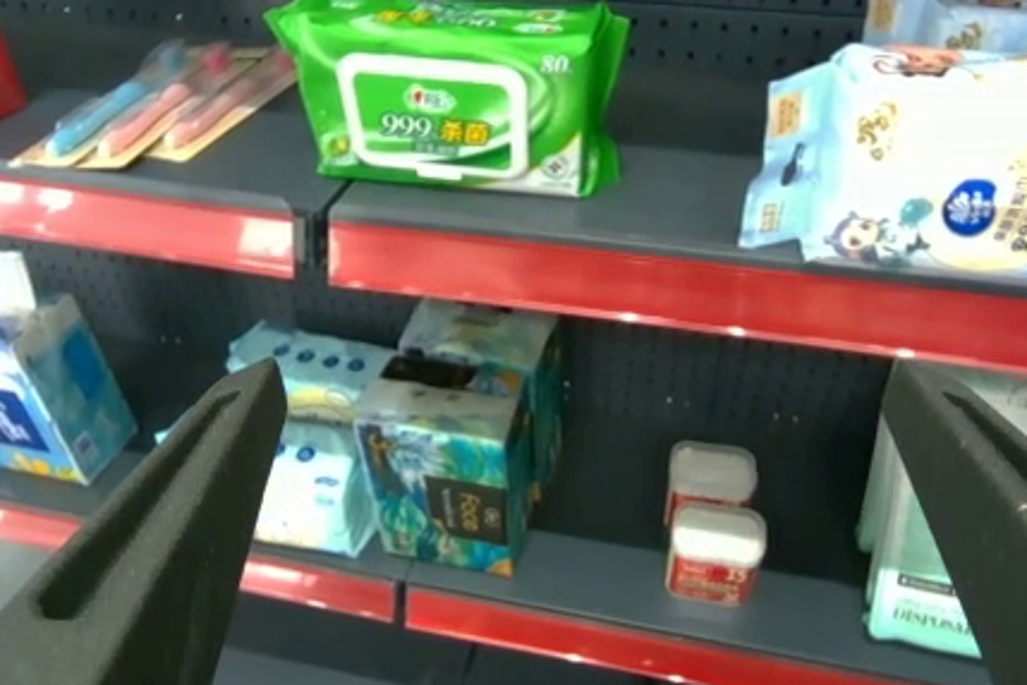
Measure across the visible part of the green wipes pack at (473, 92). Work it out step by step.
True size ≈ 18.5 cm
Opposite edges: (300, 81), (606, 102)
Size in the image = √((606 - 300)² + (102 - 81)²) = 307 px
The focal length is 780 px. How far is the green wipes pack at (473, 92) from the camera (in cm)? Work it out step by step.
Depth = focal length · true size / size in the image = 780 · 18.5 / 307 = 47.0 cm
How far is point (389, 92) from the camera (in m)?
0.459
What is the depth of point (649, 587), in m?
0.735
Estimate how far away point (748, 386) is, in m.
0.836
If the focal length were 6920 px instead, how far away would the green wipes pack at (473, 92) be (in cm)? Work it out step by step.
Depth = focal length · true size / size in the image = 6920 · 18.5 / 307 = 417.0 cm
